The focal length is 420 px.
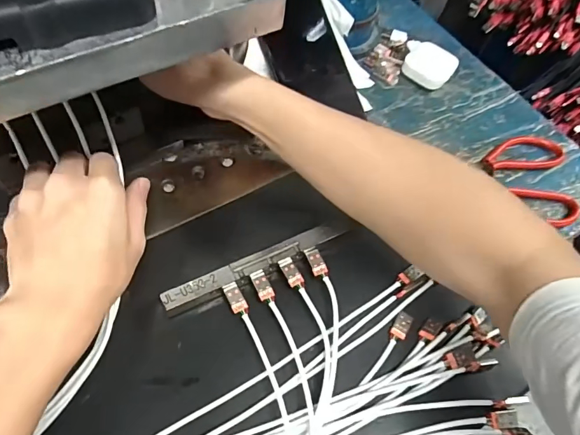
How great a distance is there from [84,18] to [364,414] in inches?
11.59

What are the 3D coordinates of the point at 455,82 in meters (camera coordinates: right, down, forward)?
(0.179, -0.146, 0.488)

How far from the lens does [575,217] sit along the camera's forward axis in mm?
406

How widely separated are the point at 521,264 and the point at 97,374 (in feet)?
0.950

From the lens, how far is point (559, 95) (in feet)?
1.919

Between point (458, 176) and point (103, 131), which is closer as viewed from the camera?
point (458, 176)

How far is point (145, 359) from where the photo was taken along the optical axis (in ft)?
0.970

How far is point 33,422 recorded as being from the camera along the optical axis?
20.0 cm

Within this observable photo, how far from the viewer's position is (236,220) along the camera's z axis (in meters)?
0.371

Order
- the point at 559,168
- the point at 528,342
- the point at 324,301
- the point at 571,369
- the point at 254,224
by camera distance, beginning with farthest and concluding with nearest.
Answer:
the point at 559,168
the point at 254,224
the point at 324,301
the point at 528,342
the point at 571,369

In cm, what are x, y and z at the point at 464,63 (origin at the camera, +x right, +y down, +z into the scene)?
(19.7, -17.3, 50.9)

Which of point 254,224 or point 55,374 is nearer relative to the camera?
point 55,374

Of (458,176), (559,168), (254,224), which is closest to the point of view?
(458,176)

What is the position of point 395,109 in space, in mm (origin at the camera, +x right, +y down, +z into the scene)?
(108, -111, 458)

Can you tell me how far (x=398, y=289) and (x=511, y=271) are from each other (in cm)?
9.9

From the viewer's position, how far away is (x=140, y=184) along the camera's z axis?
32.8 centimetres

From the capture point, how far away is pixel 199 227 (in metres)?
0.360

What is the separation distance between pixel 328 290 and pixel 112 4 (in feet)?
0.772

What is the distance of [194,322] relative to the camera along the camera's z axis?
1.016 ft

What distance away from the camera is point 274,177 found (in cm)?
39.2

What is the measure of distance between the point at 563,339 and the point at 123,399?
27.4 cm

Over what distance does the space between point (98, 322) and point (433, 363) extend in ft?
0.796

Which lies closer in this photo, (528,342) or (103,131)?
(528,342)
